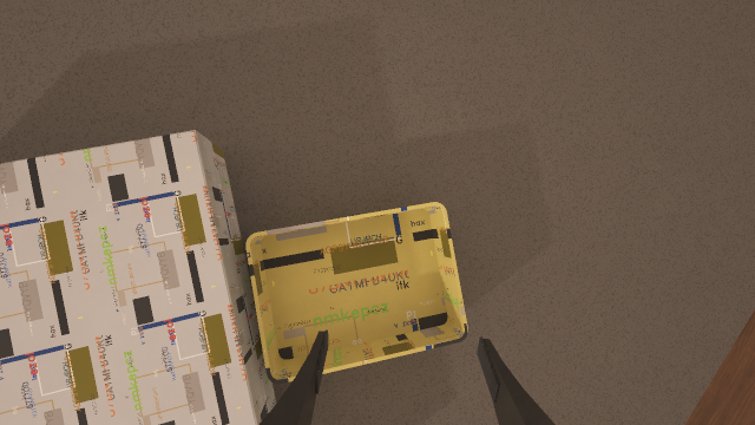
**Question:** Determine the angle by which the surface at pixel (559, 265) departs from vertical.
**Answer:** 90°

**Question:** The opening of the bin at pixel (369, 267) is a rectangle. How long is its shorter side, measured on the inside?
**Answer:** 3 inches

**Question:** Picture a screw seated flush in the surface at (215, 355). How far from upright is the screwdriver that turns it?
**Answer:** 0°

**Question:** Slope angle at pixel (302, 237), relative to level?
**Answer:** 0°

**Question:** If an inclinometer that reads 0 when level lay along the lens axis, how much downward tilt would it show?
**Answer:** 82°

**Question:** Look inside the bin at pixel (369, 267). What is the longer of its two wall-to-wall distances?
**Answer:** 4 inches

